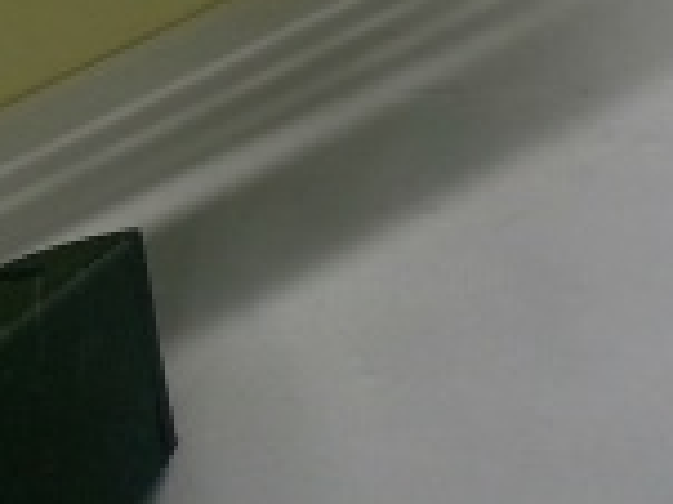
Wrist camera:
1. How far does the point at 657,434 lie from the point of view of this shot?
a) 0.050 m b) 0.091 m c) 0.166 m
b
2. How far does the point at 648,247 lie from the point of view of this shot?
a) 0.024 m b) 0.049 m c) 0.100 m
c
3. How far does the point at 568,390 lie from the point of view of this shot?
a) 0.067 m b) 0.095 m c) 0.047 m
b
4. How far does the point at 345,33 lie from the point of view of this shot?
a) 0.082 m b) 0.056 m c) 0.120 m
c
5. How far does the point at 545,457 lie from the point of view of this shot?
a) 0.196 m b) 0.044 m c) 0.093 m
c
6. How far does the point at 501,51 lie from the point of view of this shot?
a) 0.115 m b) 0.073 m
a
